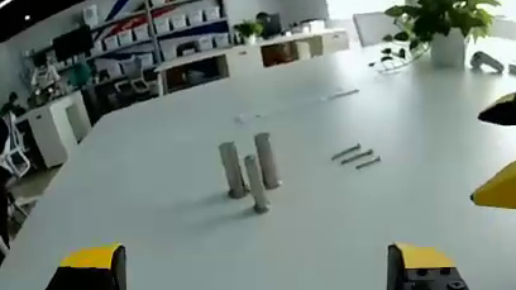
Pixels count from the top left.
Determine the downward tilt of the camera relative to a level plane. 25 degrees
